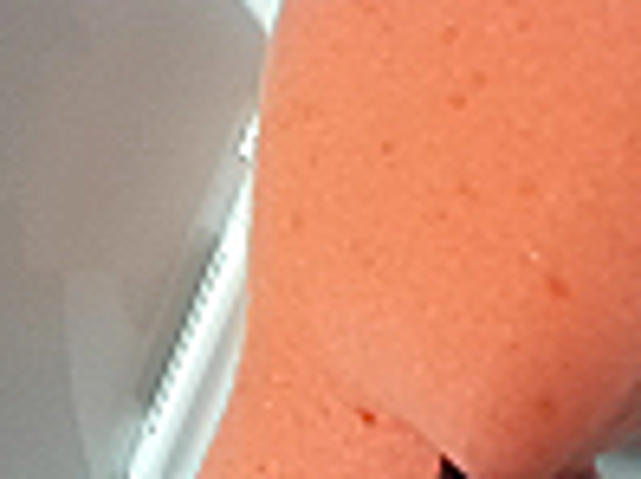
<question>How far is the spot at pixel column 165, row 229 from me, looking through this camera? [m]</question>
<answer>About 0.231 m.</answer>
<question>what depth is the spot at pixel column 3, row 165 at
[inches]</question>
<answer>About 7.8 in.</answer>
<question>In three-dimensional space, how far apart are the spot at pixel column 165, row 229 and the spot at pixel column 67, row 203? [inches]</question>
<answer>About 1.4 in.</answer>
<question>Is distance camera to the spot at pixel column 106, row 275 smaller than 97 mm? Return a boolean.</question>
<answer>False</answer>
